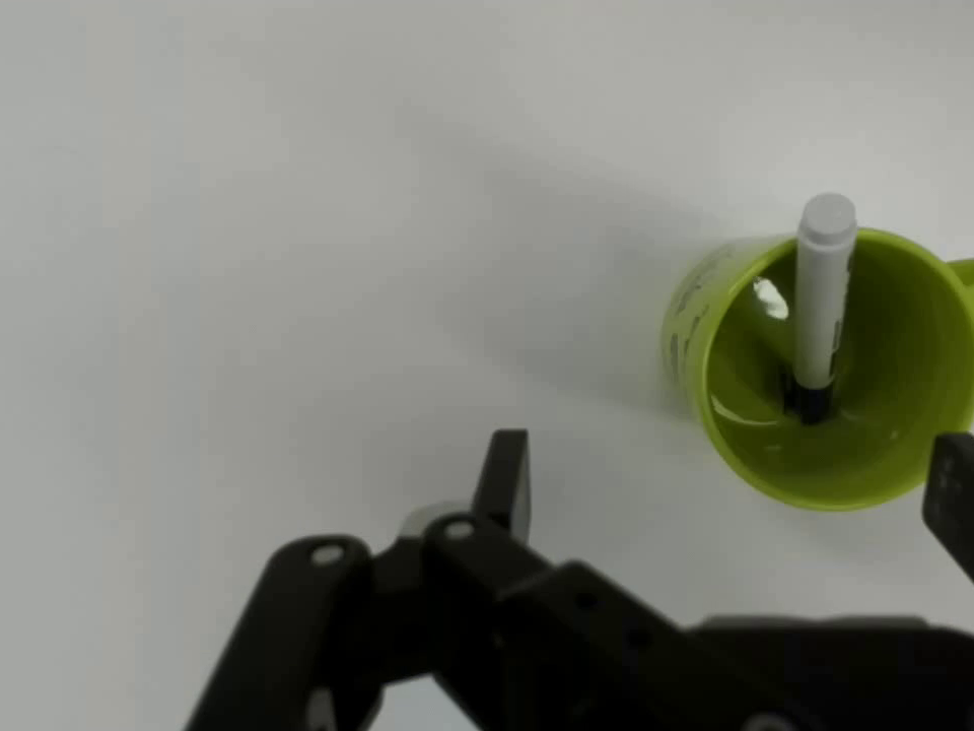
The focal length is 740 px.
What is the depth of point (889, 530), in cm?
32.7
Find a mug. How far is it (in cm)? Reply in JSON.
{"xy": [929, 303], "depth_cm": 23.1}
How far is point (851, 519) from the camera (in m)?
0.325
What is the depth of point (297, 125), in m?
0.293
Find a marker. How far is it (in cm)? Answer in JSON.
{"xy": [826, 231], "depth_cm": 18.6}
